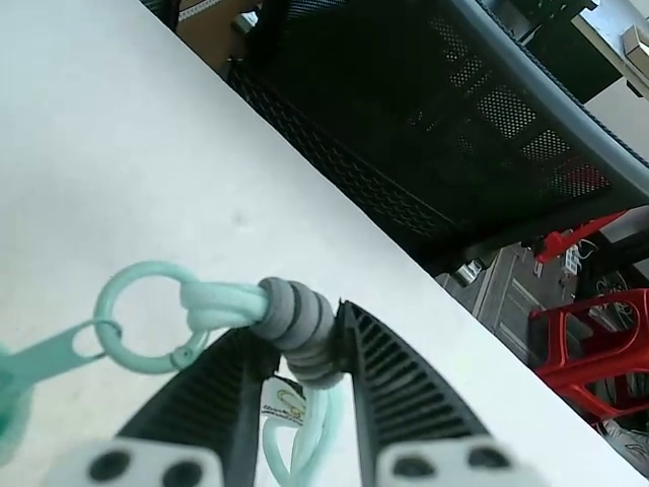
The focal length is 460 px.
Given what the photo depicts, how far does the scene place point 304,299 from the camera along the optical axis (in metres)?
0.121

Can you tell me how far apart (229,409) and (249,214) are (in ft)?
0.910

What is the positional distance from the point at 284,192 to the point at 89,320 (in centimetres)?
17.6

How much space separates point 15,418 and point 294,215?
226mm

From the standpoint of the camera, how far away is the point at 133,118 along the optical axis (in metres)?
0.343

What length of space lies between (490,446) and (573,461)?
0.423m

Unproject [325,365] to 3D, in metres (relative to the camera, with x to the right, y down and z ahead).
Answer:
(-0.002, 0.034, 0.127)

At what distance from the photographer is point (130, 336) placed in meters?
0.278

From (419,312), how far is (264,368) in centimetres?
30.7

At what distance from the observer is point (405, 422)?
9.0cm

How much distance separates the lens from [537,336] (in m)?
1.580

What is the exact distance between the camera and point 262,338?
4.59 inches

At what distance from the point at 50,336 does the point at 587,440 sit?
463 mm

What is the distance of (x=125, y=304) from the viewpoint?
0.285 m

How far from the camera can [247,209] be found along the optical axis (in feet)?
1.178

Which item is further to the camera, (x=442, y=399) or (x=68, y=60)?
(x=68, y=60)

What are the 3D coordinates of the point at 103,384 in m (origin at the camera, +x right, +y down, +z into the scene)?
(-0.131, 0.080, 0.262)

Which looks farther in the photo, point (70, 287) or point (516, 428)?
point (516, 428)

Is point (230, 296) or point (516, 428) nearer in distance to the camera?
point (230, 296)

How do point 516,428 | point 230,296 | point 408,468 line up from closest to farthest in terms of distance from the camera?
point 408,468 < point 230,296 < point 516,428

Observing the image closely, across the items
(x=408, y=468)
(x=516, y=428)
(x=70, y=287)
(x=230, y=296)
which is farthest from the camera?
(x=516, y=428)

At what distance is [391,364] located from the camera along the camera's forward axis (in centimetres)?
10.6

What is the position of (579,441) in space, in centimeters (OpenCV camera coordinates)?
(23.3, 18.7, 43.4)
